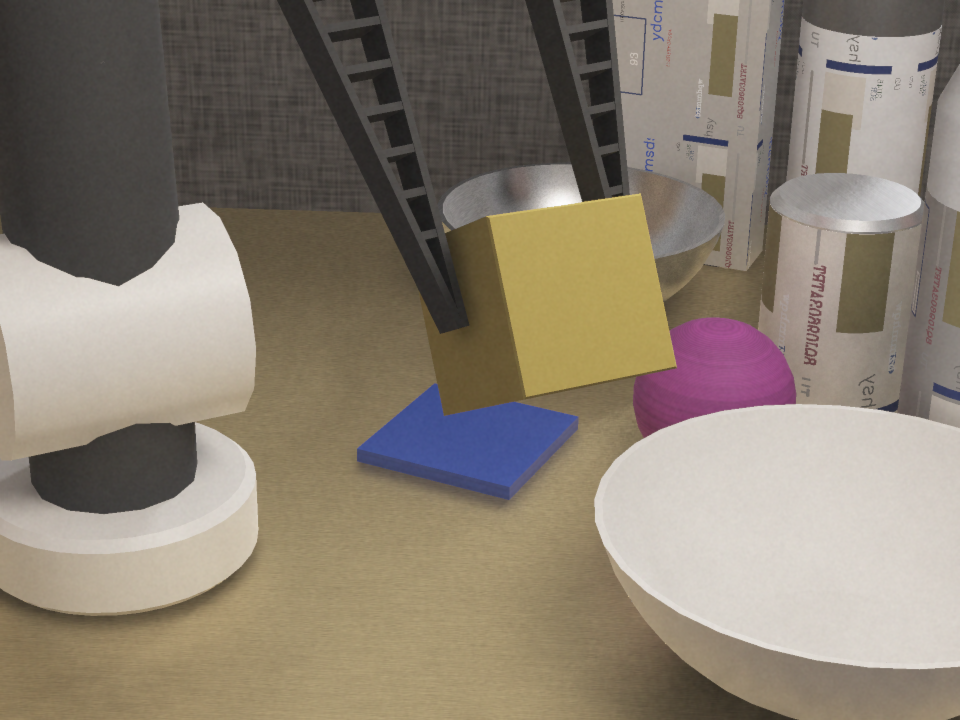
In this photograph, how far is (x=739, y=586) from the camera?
72.6 cm

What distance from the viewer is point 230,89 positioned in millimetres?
1402

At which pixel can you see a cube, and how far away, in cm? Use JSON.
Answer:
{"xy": [551, 304], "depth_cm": 35.9}

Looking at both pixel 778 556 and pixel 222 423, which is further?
pixel 222 423

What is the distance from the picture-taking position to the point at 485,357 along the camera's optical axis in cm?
36.5

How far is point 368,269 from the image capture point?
1.042 meters

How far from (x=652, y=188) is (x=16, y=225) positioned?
0.458 m

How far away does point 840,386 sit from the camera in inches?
33.35

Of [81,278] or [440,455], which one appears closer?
[81,278]

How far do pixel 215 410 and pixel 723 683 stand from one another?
0.758 feet

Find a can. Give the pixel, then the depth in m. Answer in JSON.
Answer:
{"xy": [841, 285], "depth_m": 0.826}

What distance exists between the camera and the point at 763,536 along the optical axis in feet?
2.437

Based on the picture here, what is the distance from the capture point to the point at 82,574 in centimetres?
69.8

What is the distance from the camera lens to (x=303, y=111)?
1.407 meters

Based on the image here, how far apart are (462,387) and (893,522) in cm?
41.0

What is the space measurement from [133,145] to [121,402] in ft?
0.323

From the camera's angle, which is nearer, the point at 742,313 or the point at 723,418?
the point at 723,418

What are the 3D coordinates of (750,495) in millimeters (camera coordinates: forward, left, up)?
(747, -113, -57)

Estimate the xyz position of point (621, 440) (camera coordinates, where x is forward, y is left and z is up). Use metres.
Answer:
(0.854, -0.068, -0.038)
